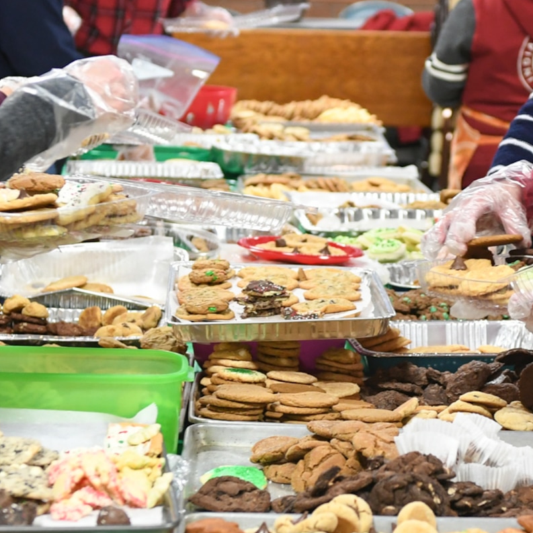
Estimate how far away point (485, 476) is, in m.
1.44
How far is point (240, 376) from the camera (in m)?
1.72
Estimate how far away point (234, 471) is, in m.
1.49
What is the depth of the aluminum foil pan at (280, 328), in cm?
176.4
